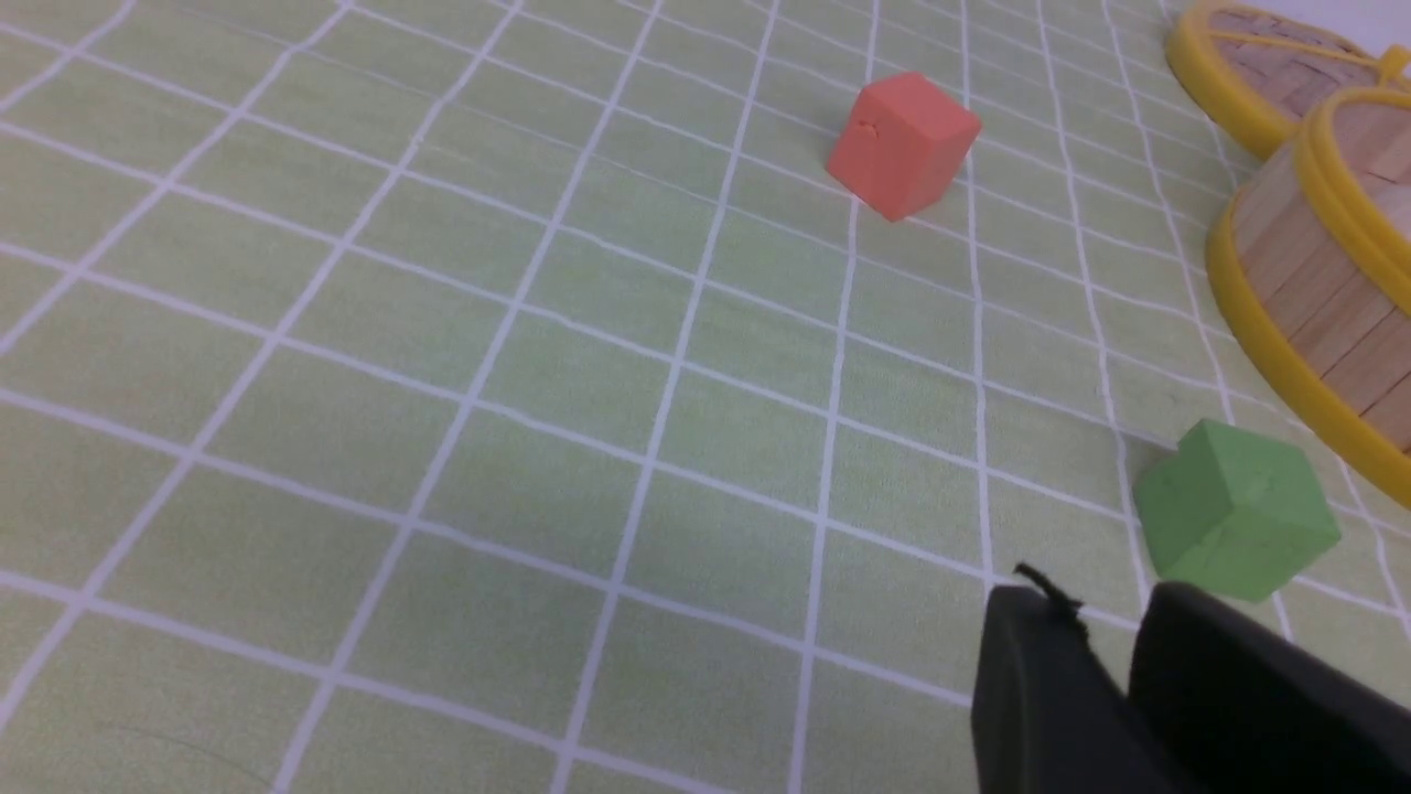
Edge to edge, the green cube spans 56 mm.
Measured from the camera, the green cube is 281 mm away.
